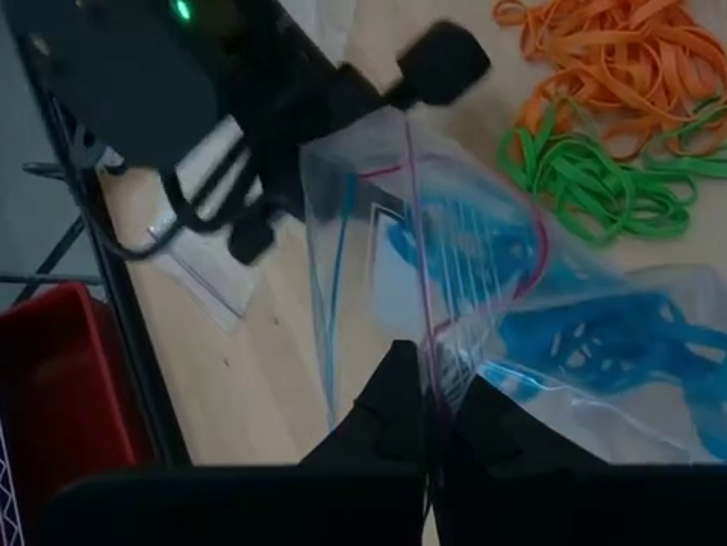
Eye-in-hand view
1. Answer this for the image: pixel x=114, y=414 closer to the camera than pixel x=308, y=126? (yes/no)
no
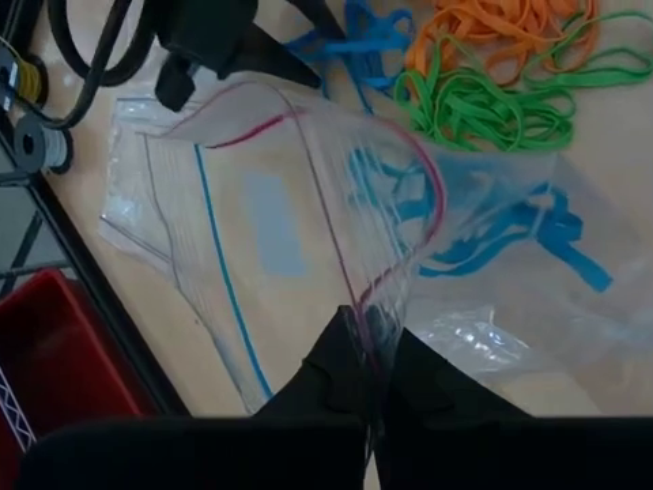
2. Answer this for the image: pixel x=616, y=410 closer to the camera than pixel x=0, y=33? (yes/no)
yes
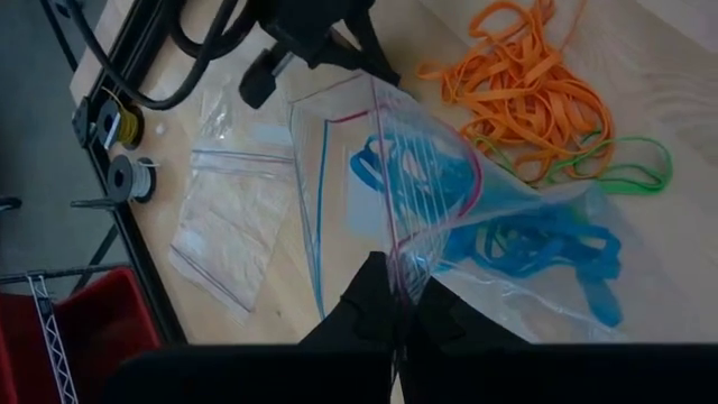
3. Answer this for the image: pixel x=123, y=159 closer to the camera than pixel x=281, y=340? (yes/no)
no
